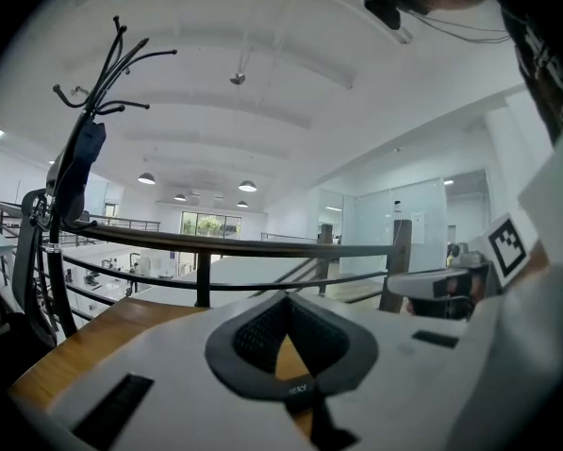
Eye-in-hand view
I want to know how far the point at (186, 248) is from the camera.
0.58m

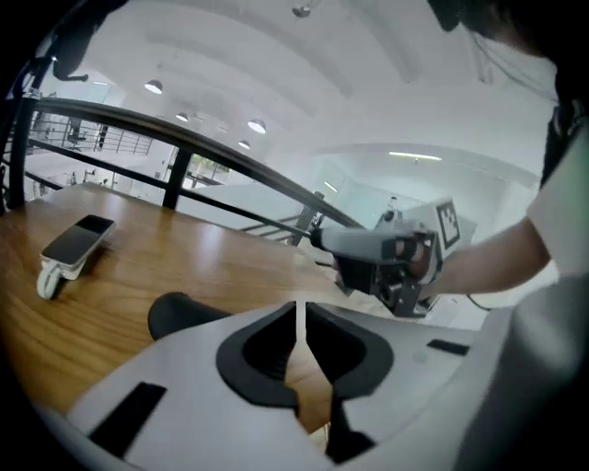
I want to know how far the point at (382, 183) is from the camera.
3.27m

